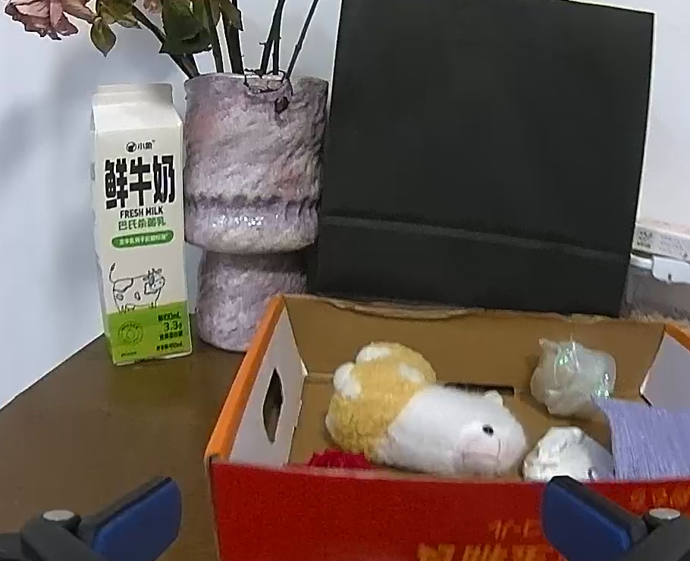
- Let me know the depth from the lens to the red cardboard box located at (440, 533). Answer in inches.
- 8.6 in from the camera.
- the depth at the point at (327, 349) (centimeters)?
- Looks like 44.3 cm.
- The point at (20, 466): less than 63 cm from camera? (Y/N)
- Y.
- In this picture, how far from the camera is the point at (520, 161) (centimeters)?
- It's about 42.5 cm away.
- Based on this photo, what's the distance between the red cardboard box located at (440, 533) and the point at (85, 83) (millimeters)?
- Around 600 mm.
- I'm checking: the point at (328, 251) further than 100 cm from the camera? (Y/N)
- N.
